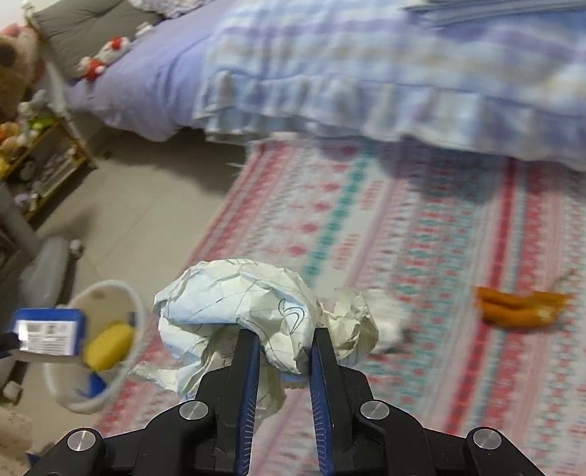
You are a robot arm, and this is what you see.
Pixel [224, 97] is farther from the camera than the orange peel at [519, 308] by ten inches.
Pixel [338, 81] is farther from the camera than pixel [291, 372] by nine inches.
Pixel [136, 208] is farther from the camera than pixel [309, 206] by thirty-one inches.
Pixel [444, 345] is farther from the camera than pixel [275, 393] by four inches.
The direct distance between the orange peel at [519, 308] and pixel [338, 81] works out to eleven inches.
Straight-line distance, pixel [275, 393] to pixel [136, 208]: forty-seven inches.
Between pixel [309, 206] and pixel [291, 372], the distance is eleven inches.
